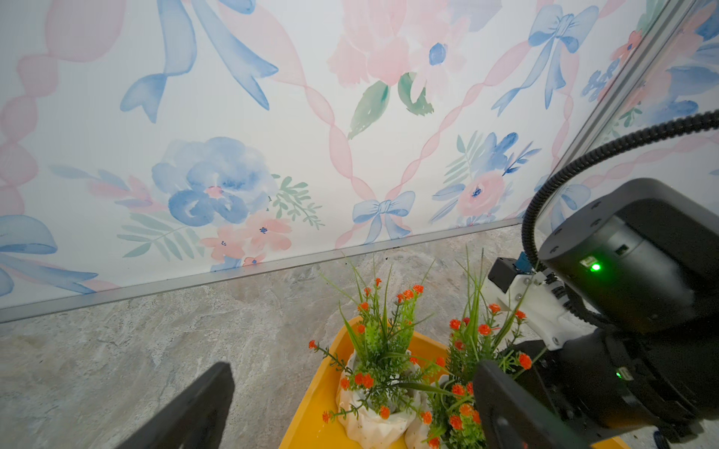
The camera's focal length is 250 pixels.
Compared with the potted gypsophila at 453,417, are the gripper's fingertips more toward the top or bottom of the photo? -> The gripper's fingertips are closer to the top edge than the potted gypsophila at 453,417.
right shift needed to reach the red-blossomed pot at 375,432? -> Yep.
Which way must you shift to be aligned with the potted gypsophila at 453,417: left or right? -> The answer is right.
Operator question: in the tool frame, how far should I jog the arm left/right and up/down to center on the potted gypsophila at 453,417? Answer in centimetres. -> It's 7.9 centimetres right and 12.9 centimetres down in the gripper's frame.
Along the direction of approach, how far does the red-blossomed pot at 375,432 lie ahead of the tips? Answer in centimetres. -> 7.6 centimetres in the pointing direction.
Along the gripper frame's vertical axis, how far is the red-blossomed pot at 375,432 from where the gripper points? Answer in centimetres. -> You'd move 19.6 centimetres down.
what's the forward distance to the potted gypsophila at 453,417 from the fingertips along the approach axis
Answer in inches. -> That'd be 2.1 inches.
